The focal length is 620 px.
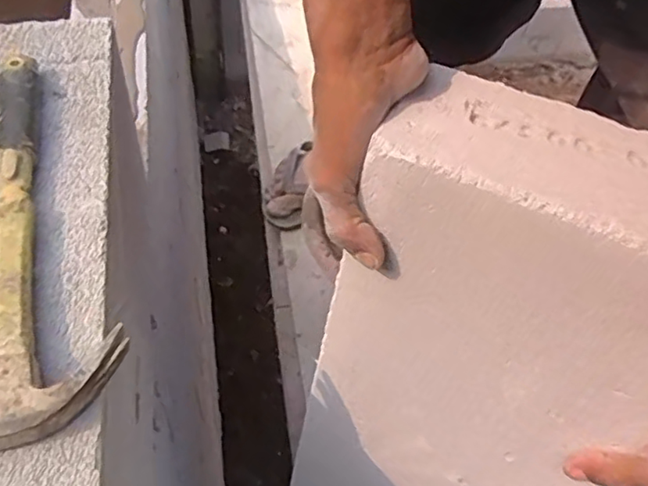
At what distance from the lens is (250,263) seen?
8.837ft

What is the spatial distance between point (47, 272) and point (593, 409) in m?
0.32

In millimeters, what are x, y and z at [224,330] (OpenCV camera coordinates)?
(-416, 364, 2552)

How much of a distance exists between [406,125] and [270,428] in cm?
224.4

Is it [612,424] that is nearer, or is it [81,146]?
[612,424]

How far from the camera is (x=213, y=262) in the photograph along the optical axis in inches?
105.38

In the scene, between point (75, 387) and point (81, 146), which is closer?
point (75, 387)

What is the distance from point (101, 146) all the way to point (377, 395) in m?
0.26

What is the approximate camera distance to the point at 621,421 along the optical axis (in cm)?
35.1

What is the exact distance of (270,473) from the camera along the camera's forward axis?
2.30 meters

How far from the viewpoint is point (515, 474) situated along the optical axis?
0.42 meters

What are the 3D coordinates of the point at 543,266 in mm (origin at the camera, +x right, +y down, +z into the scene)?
(109, 12, 314)

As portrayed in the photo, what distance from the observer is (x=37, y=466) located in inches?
11.52

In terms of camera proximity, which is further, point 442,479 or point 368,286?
point 442,479

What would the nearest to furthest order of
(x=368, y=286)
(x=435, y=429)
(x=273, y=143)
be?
(x=368, y=286) → (x=435, y=429) → (x=273, y=143)

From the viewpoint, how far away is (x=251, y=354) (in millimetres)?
2526

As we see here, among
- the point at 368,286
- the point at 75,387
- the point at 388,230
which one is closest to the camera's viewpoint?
the point at 75,387

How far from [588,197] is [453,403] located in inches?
6.81

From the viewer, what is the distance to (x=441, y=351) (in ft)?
1.27

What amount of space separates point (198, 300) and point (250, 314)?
0.33m

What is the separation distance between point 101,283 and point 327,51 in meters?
0.18

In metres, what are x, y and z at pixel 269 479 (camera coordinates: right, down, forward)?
(-0.208, 0.889, 2.300)

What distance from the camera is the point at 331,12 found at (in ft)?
1.00
